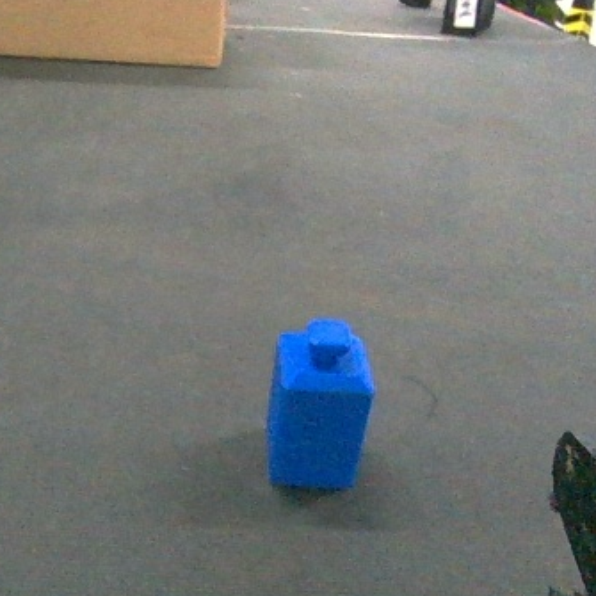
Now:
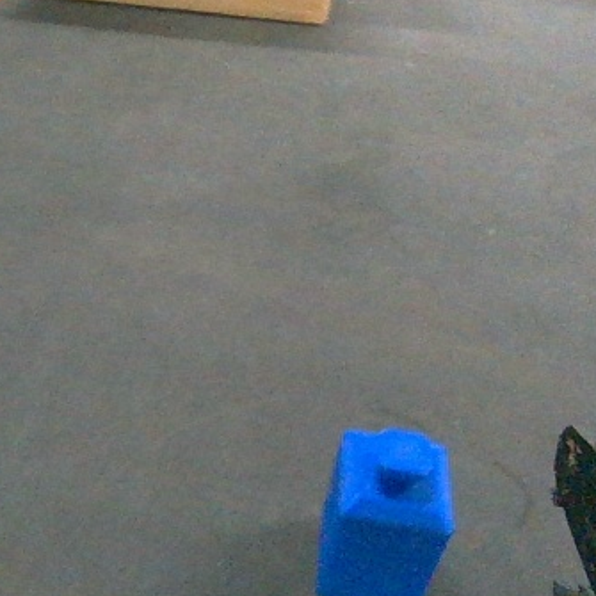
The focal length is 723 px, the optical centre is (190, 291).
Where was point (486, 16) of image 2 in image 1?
[359, 57]
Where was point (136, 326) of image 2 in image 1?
[82, 303]
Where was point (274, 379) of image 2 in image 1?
[212, 332]
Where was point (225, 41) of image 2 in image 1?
[130, 84]
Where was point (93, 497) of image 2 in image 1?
[64, 431]
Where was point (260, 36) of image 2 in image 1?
[162, 78]
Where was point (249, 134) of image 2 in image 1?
[163, 154]
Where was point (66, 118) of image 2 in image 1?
out of view
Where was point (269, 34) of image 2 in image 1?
[170, 77]
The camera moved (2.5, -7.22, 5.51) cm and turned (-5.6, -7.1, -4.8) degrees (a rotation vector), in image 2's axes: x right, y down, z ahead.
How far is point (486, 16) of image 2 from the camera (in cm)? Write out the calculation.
Same point in image 1: (359, 57)
Lens distortion: small
With the camera's turn undone = (359, 57) rotated by (5.6, 7.1, 4.8) degrees = (489, -15)
Shift in y = -15 - 16 = -31 px
Pixels from centre = -15 - 291 = -306 px
Depth = (focal length · move down - pixels from centre · move ahead) / shift = (723 · (-7.22) - (-306) · 5.51) / (-31) = (-5220.06 - (-1686.06)) / (-31) = -3534 / (-31) = 114.0 cm
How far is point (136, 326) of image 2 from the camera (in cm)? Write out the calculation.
Same point in image 1: (82, 303)
Lens distortion: small
With the camera's turn undone = (82, 303) rotated by (5.6, 7.1, 4.8) degrees = (174, 227)
Shift in y = 227 - 326 = -99 px
Pixels from centre = 227 - 291 = -64 px
Depth = (focal length · move down - pixels from centre · move ahead) / shift = (723 · (-7.22) - (-64) · 5.51) / (-99) = (-5220.06 - (-352.64)) / (-99) = -4867.42 / (-99) = 49.2 cm
